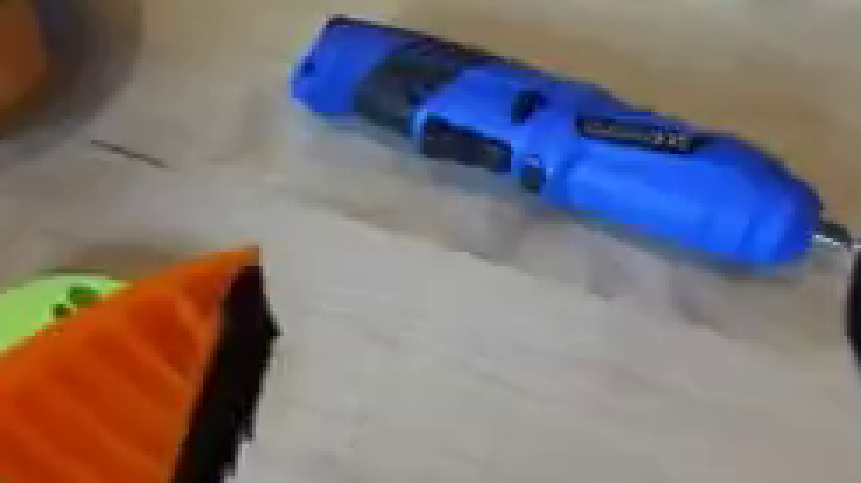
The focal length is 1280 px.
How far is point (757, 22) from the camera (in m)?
0.567
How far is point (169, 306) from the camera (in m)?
0.162
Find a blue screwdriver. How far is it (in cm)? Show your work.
Pixel: (565, 145)
Endpoints: (552, 209), (597, 84)
Size in the image = √((597 − 552)² + (209 − 84)²) = 133 px
Physical size ≈ 5.0 cm
Depth = focal length × physical size ÷ size in the image = 1280 × 5.0 ÷ 133 = 48.1 cm
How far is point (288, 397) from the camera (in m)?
0.456
